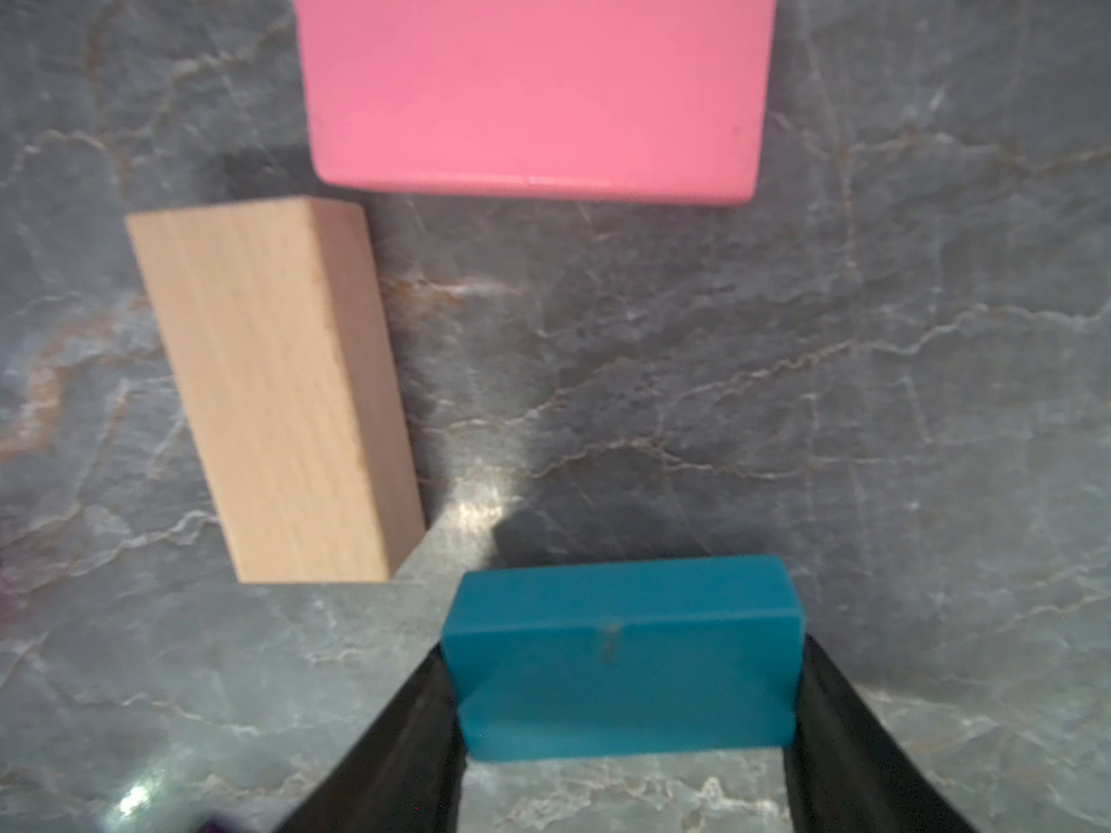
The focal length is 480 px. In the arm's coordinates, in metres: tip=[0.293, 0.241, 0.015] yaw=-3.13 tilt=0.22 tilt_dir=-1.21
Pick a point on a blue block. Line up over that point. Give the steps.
Blue block: pixel (618, 658)
Where the gripper would land: (620, 671)
Offset right in the image ≈ 0.001 m
Offset up in the image ≈ 0.014 m
Image right, in the arm's axes = (cos(yaw), sin(yaw)) = (cos(-3.13), sin(-3.13)) = (-1.000, -0.012)
Image up, in the arm's axes = (-sin(yaw), cos(yaw)) = (0.012, -1.000)
Move = offset right × image right + offset up × image up = 0.001 × (-1.000, -0.012) + 0.014 × (0.012, -1.000) = (-0.001, -0.014) m
Target = tip + move = (0.293, 0.241) + (-0.001, -0.014) = (0.292, 0.227) m
Distance to move = √((-0.001)² + (-0.014)²) = 0.014 m
Lined up before the move (within 0.02 m)? 0.014 < 0.02, so yes
